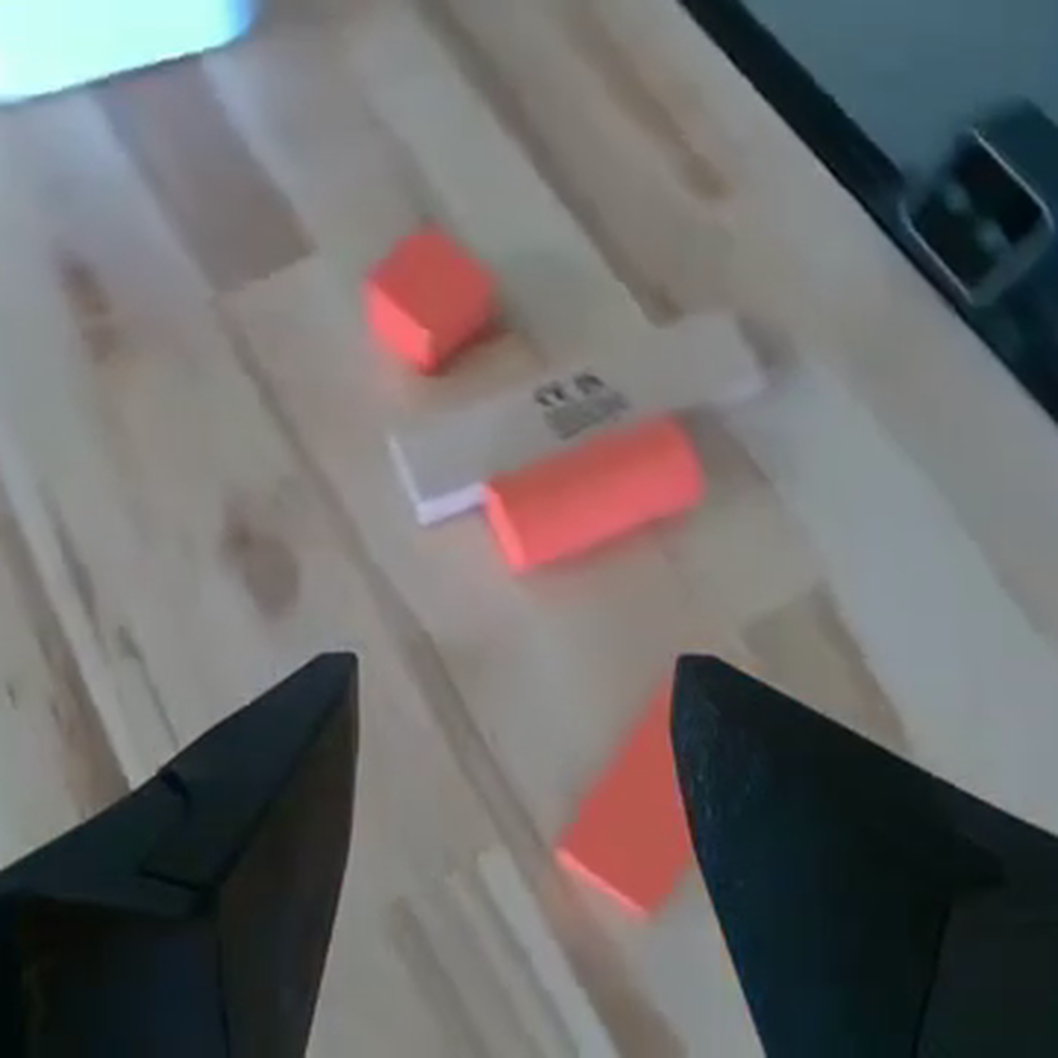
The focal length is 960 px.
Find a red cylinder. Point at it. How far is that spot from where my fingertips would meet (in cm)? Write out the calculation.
Where the fingertips would meet: at (532, 704), depth: about 11.0 cm
Red cylinder: at (592, 489), depth: about 28.1 cm
Forward = object depth - fingertip depth = 28.1 - 11.0 = 17.1 cm
Right of the fingertips: about 3.4 cm
Down from the fingertips: about -3.3 cm
Distance = sqrt(forward^2 + right^2 + down^2) = sqrt(17.1^2 + 3.4^2 + (-3.3)^2) = 17.7 cm
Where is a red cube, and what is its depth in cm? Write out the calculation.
Position in the image: (430, 295)
Edge pixels: (386, 258), (471, 343)
Span in pixels = sqrt((471 - 386)^2 + (343 - 258)^2) = 120 px
Physical span: about 3.8 cm
Distance = focal length * physical span / span in pixels = 960 * 3.8 / 120 = 30.4 cm
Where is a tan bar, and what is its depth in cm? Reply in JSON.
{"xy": [571, 407], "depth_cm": 30.2}
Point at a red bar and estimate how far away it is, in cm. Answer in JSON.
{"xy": [636, 815], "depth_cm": 25.8}
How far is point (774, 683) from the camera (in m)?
0.282
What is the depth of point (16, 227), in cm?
35.0
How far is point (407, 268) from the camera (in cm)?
30.3
